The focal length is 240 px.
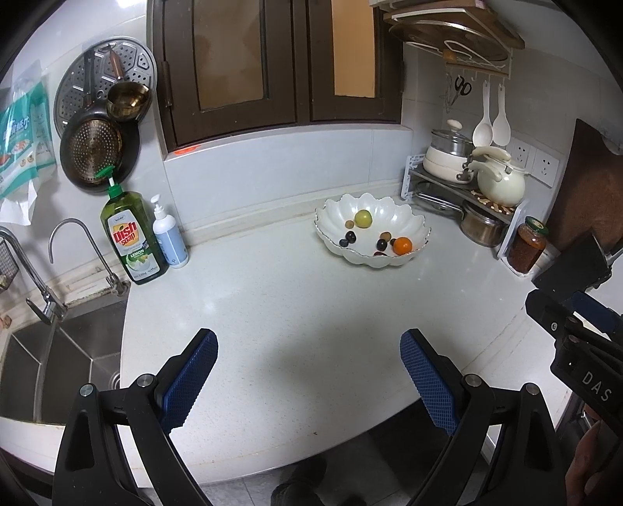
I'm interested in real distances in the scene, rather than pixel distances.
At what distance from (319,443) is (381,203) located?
0.59 m

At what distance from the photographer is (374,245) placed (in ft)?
1.88

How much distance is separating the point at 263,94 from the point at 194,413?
2.385 ft

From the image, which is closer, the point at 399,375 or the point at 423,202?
the point at 399,375

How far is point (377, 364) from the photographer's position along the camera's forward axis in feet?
1.13

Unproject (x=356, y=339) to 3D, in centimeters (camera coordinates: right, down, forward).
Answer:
(8.0, 12.7, 38.3)

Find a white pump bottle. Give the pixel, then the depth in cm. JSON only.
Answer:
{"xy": [169, 239], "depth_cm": 48.0}

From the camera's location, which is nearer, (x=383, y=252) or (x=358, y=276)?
(x=358, y=276)

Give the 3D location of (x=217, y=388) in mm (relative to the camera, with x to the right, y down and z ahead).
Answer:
(-142, 193, 316)

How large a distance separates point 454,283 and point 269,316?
1.329ft

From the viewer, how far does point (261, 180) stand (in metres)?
0.60

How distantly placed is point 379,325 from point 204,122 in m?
0.62

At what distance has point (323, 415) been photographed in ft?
0.94

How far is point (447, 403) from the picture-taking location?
62 millimetres

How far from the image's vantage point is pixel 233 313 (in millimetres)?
431

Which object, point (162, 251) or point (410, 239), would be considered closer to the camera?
point (162, 251)

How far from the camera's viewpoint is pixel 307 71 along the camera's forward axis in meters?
0.50

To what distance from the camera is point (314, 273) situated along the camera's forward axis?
0.51 metres
